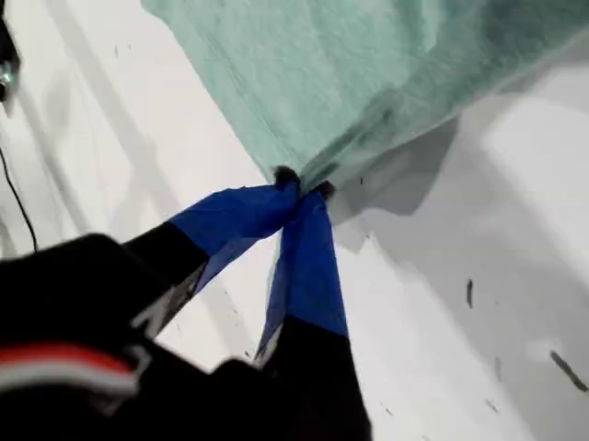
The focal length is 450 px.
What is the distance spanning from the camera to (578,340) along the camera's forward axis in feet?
0.518

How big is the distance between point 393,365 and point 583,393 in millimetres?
76

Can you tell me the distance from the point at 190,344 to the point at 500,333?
0.223 m

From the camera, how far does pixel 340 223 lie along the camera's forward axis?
0.211m

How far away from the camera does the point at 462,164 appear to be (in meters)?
0.168

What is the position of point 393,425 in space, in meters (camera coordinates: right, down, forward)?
(0.049, 0.100, 0.220)

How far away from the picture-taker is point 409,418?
0.213 meters

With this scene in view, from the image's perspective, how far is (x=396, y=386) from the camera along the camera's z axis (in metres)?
0.214

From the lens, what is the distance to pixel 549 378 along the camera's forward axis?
168 millimetres

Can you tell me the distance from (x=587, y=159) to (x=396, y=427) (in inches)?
5.83

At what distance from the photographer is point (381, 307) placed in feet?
0.681

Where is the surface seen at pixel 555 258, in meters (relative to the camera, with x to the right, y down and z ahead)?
(0.091, 0.013, 0.157)

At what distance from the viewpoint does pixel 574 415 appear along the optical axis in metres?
0.164

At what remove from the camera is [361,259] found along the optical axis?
0.208 meters

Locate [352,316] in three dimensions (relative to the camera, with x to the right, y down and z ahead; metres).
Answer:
(0.030, 0.047, 0.220)

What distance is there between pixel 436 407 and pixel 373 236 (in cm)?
8.1
